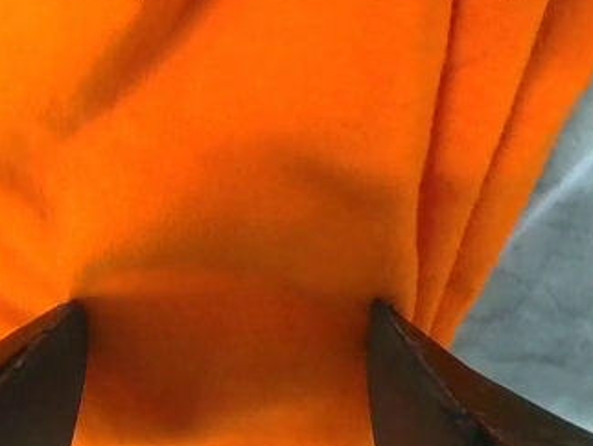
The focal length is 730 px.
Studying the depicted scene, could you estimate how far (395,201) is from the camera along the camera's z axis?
13.0 centimetres

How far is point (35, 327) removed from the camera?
126mm

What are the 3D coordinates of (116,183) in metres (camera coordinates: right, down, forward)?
(-0.034, -0.007, 0.134)

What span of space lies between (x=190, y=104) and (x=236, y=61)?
0.01m

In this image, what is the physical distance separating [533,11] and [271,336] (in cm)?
7.6

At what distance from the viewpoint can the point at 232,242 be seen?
0.447 feet

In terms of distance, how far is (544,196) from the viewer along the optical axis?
0.459ft

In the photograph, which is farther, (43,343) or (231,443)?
(231,443)

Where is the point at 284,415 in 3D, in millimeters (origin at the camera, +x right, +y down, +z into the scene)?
(-3, 41, 152)

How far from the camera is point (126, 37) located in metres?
0.12

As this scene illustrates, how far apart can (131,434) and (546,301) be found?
0.09 meters

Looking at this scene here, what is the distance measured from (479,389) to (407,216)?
1.58 inches

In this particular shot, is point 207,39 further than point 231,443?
No

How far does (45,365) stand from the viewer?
11.7cm

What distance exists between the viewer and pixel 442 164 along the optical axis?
0.427 feet

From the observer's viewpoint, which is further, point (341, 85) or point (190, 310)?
point (190, 310)

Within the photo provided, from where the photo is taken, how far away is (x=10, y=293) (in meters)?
0.15

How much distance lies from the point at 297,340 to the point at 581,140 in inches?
2.56

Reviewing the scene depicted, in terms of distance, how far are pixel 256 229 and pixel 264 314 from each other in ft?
0.06

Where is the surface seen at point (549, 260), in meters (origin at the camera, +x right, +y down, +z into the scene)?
(0.049, 0.007, 0.145)

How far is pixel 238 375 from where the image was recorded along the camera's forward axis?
5.80 inches
